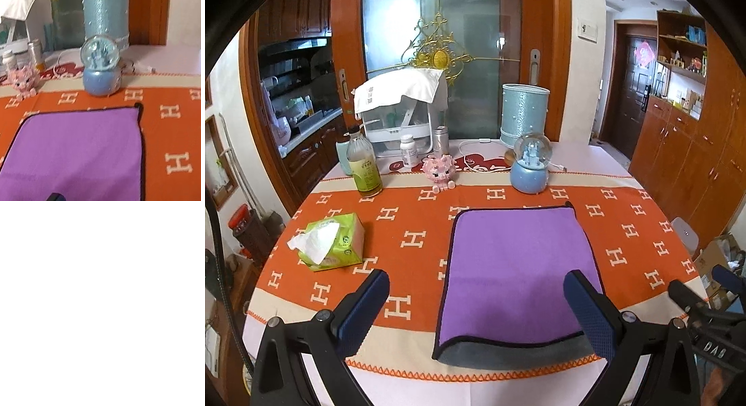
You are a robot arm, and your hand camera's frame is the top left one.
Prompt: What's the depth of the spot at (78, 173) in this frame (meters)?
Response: I'd estimate 0.344 m.

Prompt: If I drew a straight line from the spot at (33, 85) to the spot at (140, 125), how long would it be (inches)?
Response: Just about 13.6 in.

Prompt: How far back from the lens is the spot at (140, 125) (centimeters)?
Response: Roughly 43.1 cm.

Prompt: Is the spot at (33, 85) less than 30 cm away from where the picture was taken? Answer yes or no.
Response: no

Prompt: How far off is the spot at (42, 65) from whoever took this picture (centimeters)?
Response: That's 70.7 cm.

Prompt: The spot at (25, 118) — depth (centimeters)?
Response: Roughly 50.7 cm.

